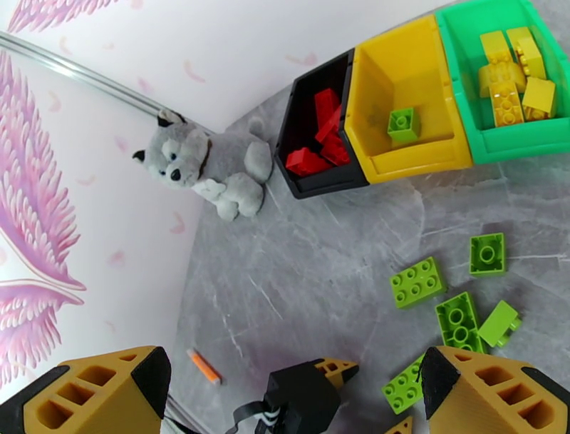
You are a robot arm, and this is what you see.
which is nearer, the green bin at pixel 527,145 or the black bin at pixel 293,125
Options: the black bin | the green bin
the green bin

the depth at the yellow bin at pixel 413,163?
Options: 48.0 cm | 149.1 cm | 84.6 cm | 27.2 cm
27.2 cm

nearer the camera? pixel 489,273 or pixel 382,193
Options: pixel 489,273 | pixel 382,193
pixel 489,273

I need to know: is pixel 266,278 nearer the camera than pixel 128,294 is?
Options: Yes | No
Yes

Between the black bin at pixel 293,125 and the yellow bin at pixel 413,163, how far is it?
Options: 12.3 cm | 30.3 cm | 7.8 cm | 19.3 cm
19.3 cm

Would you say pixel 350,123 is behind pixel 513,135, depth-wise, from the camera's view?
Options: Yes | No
Yes

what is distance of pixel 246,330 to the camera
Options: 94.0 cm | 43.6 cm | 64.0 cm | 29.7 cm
43.6 cm

